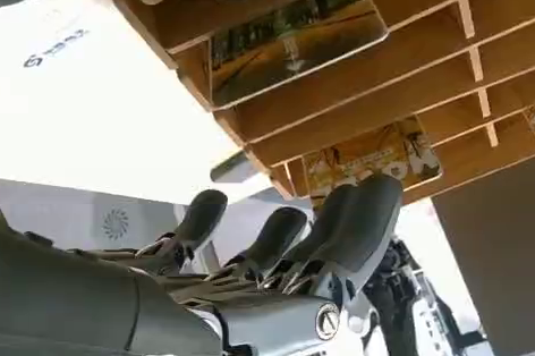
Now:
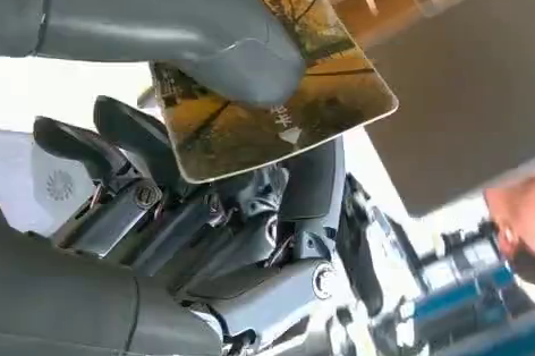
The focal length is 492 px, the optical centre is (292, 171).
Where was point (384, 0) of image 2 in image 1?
[507, 138]
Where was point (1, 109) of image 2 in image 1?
[89, 176]
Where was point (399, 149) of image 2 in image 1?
[493, 279]
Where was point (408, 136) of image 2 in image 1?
[504, 267]
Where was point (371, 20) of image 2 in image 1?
[487, 159]
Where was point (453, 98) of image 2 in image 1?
out of view
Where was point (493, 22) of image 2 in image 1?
out of view
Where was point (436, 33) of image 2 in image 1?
out of view
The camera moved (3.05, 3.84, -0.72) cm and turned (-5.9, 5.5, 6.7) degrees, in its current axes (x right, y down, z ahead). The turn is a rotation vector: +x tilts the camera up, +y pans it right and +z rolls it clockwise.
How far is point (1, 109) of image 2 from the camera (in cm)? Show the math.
In image 1: (89, 176)
Lens distortion: small
With the camera's turn undone = (89, 176) rotated by (5.9, -5.5, -6.7) degrees = (30, 152)
Disparity in y = 152 − 109 = 43 px
Pixels from centre = 152 − 171 = -19 px
Depth = (focal length × move down − pixels from centre × move ahead) / disparity = (492 × 3.84 − (-19) × (-0.72)) / 43 = (1889.28 − 13.68) / 43 = 1875.6 / 43 = 43.6 cm
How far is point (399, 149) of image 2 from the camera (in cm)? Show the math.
In image 1: (493, 279)
Lens distortion: small
With the camera's turn undone = (493, 279) rotated by (5.9, -5.5, -6.7) degrees = (445, 204)
Disparity in y = 204 − 149 = 55 px
Pixels from centre = 204 − 171 = 33 px
Depth = (focal length × move down − pixels from centre × move ahead) / disparity = (492 × 3.84 − 33 × (-0.72)) / 55 = (1889.28 − (-23.76)) / 55 = 1913.04 / 55 = 34.8 cm
